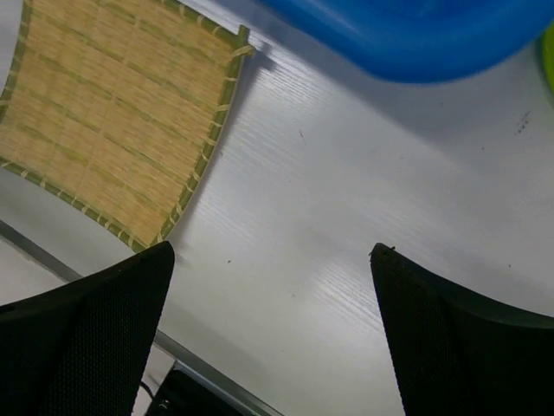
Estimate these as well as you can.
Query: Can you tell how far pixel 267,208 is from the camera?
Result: 0.294 m
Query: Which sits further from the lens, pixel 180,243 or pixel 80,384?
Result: pixel 180,243
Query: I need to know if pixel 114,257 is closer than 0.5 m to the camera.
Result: yep
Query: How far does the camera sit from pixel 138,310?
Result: 0.114 m
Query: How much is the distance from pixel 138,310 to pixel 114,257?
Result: 0.260 m
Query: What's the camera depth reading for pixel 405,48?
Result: 0.119 m
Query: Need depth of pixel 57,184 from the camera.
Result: 0.329 m
